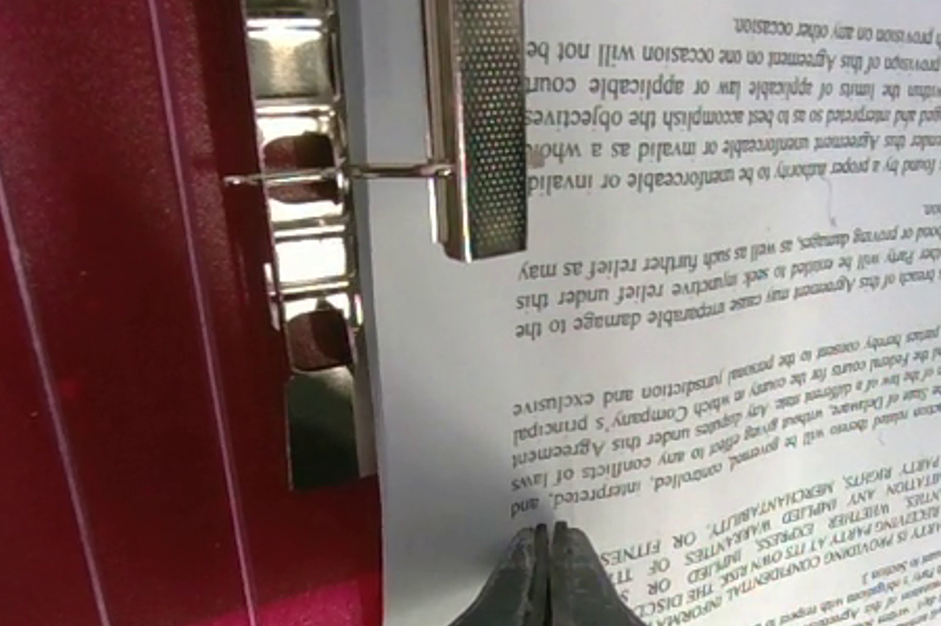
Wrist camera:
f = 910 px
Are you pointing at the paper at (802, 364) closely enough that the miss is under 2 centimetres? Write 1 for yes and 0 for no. 0
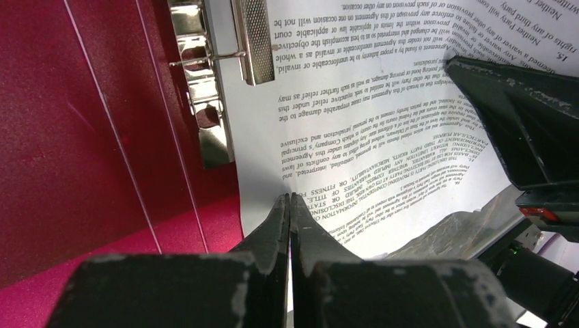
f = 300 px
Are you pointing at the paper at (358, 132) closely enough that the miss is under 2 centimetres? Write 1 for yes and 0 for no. 0
